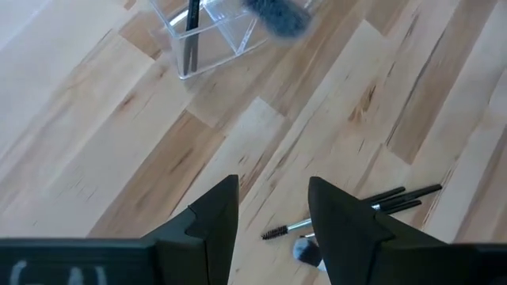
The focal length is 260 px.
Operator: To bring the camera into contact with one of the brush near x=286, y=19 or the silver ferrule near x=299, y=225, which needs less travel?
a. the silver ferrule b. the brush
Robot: b
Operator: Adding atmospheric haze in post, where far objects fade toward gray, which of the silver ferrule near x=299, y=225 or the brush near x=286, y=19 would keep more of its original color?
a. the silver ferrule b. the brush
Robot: b
